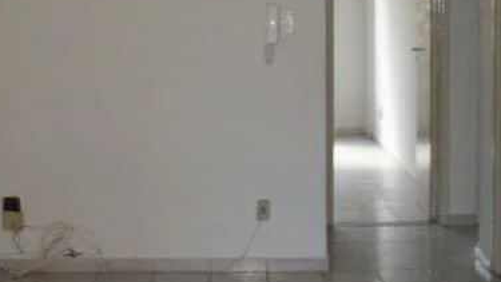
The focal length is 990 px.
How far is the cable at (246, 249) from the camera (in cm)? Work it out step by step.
Edge pixels: (263, 221), (235, 272)
Real size ~ 32.1 cm
Size in the image = sqrt((263 - 235)**2 + (272 - 221)**2) = 58 px
Depth = focal length * real size / size in the image = 990 * 32.1 / 58 = 547.9 cm
